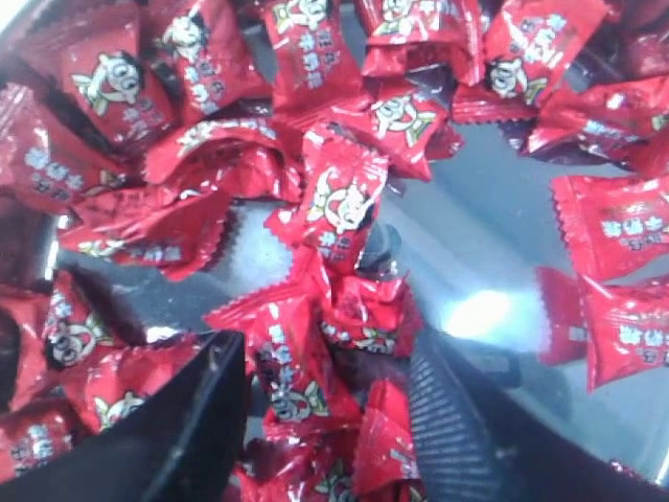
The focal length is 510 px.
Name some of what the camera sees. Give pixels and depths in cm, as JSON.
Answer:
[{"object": "red candies", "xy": [340, 204], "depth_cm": 12.8}]

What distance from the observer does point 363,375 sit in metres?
0.142

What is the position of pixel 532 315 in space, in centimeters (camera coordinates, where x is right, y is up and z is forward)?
(5.6, -2.4, 14.6)

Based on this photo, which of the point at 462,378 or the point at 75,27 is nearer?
the point at 462,378

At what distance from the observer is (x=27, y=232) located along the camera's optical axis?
0.446 ft

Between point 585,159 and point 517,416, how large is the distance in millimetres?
87

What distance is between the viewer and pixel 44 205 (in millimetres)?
129

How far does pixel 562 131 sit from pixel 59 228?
132 mm

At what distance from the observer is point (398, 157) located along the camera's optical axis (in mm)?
124

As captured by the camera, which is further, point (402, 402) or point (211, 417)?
point (402, 402)

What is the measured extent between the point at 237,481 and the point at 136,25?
0.382 ft

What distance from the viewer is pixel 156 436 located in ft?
0.239

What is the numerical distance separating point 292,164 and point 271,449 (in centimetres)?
7.6

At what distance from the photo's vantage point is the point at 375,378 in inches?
5.53

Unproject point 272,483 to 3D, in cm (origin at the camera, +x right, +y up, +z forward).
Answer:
(-1.5, -6.4, 13.1)

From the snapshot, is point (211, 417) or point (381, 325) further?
point (381, 325)

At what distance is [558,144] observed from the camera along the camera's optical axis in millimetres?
136

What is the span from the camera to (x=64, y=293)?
0.134 m
